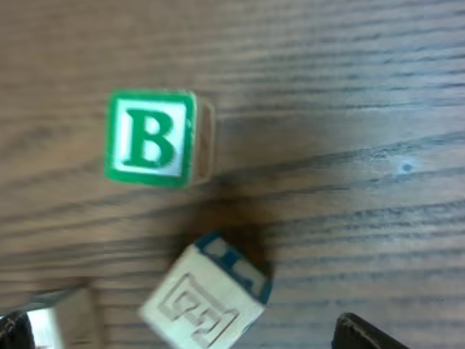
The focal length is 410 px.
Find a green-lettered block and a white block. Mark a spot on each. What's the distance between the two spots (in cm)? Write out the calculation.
Green-lettered block: at (160, 138), depth ≈ 12.8 cm
White block: at (201, 308), depth ≈ 12.7 cm
Gap in the image plane ≈ 5.5 cm
Depth gap = 12.8 - 12.7 = 0.1 cm
Total distance = √(gap in the image plane² + depth gap²) = √(5.5² + 0.1²) = 5.5 cm
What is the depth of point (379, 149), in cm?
13.7
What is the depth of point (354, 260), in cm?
14.2
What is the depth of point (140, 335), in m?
0.168
